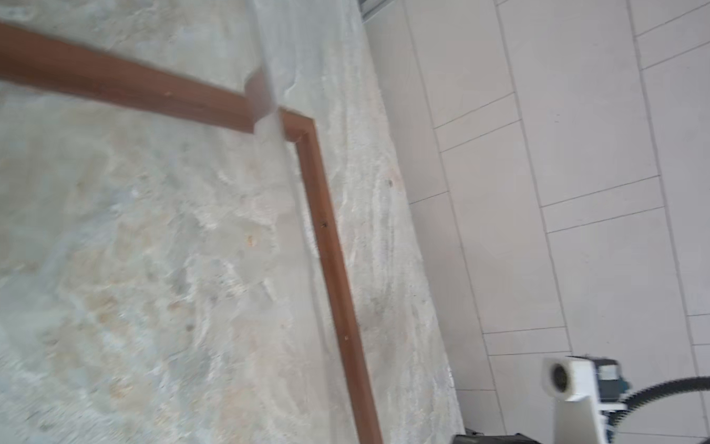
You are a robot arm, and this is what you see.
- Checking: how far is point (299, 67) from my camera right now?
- 40.3 cm.
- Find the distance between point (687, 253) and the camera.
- 46.9 cm.
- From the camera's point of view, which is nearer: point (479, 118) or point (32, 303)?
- Point (32, 303).
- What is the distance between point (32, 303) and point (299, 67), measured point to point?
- 32.4 cm.
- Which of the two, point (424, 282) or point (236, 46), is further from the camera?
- Point (424, 282).
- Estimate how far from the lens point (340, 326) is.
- 34.9 cm.
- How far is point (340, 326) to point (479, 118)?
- 38.9 cm.
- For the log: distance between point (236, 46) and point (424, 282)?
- 38.8 cm.
